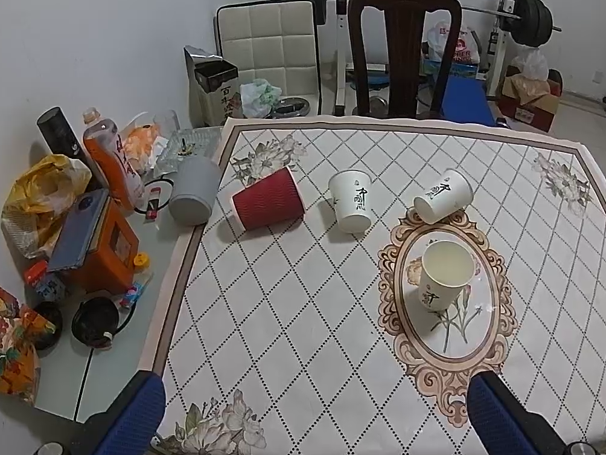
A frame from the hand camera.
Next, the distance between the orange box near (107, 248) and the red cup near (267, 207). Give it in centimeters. 26.7 cm
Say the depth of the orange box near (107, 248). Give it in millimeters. 517 mm
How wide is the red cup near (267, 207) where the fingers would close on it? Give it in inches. 4.2 in
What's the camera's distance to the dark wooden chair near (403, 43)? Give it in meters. 1.170 m
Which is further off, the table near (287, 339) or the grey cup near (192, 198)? The grey cup
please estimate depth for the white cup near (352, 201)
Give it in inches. 22.9 in
